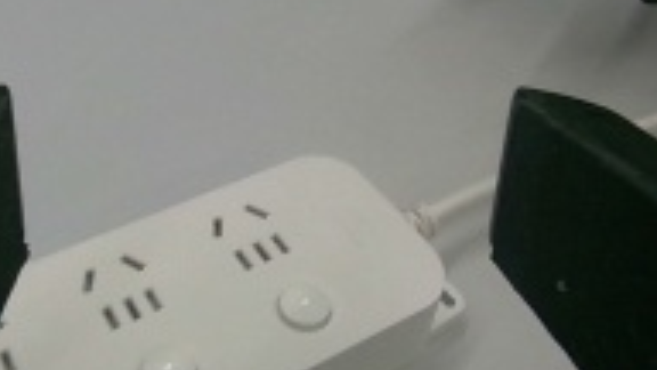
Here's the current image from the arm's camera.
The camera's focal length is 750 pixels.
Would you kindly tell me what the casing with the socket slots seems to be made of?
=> White plastic, it seems.
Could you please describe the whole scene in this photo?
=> A white power strip with several sockets and rounded buttons lies on a plain grey surface, with a pale cable leading away from one end. Dark gripper fingers are visible at the left and right edges of the view. The image is a little soft and blurry.
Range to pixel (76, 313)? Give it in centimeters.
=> About 20 cm
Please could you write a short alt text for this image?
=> A white power strip on a grey surface, seen between two dark gripper fingers.
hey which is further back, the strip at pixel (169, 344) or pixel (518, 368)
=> Pixel (518, 368)
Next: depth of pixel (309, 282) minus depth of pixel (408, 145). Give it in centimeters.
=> About -9 cm
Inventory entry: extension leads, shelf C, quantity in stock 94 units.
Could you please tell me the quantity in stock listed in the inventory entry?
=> 94 units.
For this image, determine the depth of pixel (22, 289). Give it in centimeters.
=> About 20 cm
